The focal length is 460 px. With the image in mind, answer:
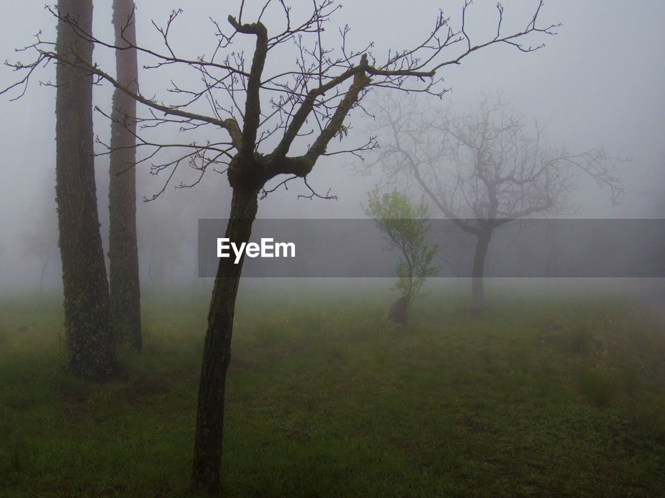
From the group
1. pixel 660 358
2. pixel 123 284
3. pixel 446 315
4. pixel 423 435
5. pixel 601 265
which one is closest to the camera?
pixel 423 435

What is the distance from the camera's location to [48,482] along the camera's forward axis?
3.91 m

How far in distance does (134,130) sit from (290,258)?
96.7 feet

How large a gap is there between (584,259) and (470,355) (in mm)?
31313

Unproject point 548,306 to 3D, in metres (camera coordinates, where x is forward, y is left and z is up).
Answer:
(18.11, -8.41, -2.22)

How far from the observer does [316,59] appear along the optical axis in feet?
15.7

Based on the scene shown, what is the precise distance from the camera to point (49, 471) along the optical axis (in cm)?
409

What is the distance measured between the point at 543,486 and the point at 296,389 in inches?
157

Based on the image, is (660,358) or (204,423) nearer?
(204,423)

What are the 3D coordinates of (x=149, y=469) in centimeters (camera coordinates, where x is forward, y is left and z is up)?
(422, 171, -207)

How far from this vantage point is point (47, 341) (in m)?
10.2

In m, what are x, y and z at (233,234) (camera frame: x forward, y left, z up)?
(3.77, 0.83, 0.12)

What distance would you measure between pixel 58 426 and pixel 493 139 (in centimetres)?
1805

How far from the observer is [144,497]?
12.3ft

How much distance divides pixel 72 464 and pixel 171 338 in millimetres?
6281

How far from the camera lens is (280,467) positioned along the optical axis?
446 centimetres

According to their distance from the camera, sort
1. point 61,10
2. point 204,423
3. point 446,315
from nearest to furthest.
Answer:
point 204,423 → point 61,10 → point 446,315

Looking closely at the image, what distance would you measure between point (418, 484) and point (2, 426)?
452cm

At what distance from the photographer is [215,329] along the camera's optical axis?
3776 millimetres

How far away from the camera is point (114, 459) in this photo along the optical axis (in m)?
4.43

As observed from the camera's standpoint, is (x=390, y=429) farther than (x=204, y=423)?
Yes

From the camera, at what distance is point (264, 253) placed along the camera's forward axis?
101ft

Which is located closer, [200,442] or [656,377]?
[200,442]
